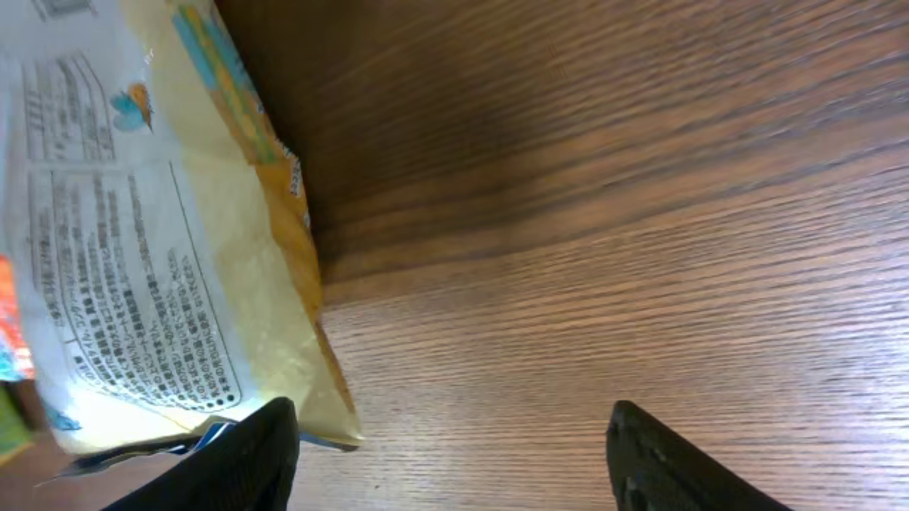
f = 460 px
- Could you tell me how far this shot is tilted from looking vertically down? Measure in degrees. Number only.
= 29
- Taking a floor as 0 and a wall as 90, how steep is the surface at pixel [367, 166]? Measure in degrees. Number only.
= 0
